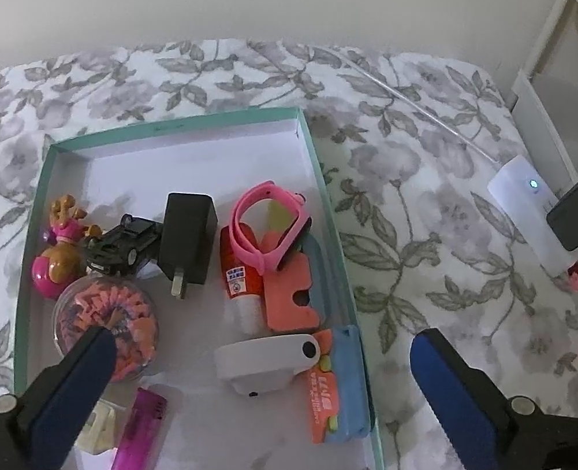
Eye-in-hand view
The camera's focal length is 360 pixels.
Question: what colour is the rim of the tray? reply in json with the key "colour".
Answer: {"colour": "green"}

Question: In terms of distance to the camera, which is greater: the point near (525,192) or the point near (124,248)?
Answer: The point near (525,192)

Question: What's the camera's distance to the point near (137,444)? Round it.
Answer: About 0.18 metres

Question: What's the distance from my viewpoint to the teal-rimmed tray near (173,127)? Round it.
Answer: About 0.28 metres

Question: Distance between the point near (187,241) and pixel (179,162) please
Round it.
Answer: About 0.10 metres

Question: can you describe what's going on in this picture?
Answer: an open tray full of small odds and ends sits on a cloth with a grey leaf print. two dark gripper fingers reach in from the bottom corners, and a pale object with a cord lies off to the right.

